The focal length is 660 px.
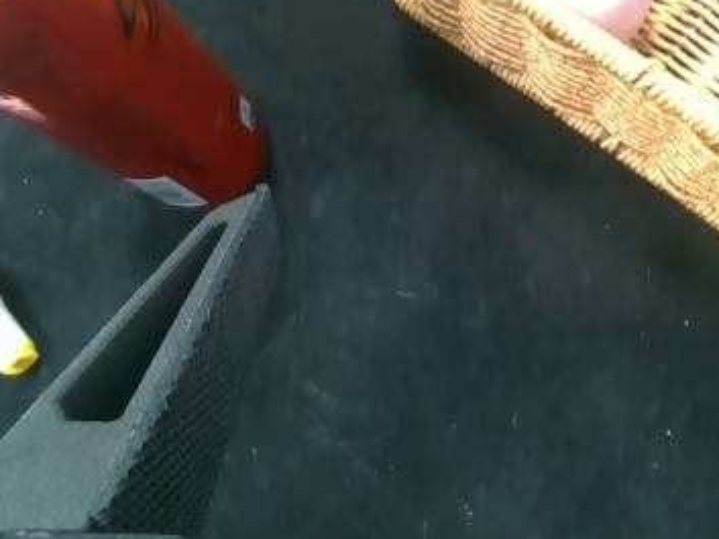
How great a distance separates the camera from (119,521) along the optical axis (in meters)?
0.075

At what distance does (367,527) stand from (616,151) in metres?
0.168

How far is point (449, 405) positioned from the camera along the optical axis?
243 mm

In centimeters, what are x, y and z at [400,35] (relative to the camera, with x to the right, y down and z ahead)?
(1.8, -9.9, 27.9)

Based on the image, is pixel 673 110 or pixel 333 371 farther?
pixel 333 371

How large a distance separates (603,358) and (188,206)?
17.2 centimetres

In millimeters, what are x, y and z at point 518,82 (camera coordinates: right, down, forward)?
(63, -75, 256)

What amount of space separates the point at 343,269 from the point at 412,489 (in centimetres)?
8.6

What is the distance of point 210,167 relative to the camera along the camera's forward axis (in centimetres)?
25.0

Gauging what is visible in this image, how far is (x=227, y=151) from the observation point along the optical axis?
0.827 ft

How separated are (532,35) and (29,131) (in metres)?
0.223

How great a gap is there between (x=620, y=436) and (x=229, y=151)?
17.6 cm

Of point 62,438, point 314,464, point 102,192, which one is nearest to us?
point 62,438

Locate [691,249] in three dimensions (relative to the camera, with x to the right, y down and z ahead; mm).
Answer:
(124, -7, 232)

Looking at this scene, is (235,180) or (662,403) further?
(235,180)

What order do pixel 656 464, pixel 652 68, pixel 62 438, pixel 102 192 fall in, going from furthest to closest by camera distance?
1. pixel 102 192
2. pixel 656 464
3. pixel 652 68
4. pixel 62 438

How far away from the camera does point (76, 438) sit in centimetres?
8.0

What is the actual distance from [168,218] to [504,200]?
0.452ft

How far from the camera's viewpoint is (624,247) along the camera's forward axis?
23.9 cm

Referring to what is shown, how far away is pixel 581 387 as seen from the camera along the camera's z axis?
0.232m

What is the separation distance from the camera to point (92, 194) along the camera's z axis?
0.297 meters

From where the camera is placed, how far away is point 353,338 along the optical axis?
0.257 m
